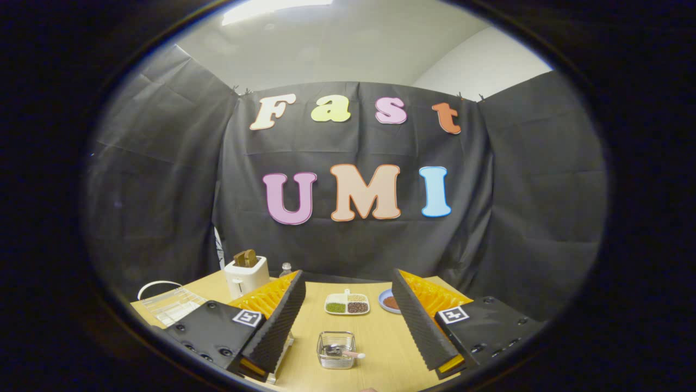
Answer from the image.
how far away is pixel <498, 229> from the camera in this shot 0.761 metres
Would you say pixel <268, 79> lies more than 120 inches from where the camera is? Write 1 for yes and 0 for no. 0
